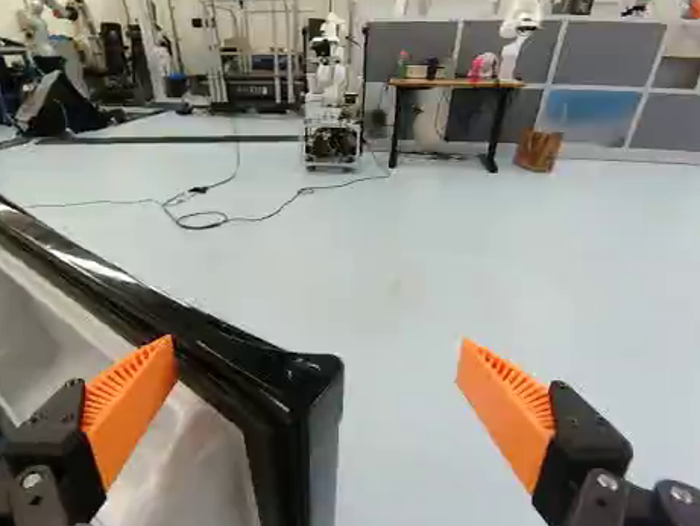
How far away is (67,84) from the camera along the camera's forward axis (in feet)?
13.660

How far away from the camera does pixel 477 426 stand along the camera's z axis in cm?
107.4

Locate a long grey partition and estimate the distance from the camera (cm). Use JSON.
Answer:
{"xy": [594, 107], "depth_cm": 368.2}

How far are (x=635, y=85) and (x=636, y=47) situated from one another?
32.8 centimetres

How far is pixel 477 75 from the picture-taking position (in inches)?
135.33

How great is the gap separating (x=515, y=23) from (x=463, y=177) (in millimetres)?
1183

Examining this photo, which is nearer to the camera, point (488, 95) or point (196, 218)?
point (196, 218)

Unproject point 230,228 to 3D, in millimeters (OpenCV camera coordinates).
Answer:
(-727, -206, 2140)

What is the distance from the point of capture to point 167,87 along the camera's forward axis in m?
7.477

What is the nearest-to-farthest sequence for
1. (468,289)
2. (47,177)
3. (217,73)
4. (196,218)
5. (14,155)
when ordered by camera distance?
(468,289), (196,218), (47,177), (14,155), (217,73)

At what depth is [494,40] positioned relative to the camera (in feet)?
11.281

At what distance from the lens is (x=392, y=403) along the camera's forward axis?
44.01 inches

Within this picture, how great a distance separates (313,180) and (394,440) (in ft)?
7.769

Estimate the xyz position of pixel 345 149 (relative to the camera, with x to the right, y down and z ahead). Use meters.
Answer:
(-0.047, -0.988, 3.179)

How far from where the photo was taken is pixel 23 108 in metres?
3.995

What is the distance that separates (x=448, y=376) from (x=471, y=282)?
0.658 meters

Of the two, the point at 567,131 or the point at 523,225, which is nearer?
the point at 523,225

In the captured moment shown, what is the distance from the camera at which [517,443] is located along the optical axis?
0.138m
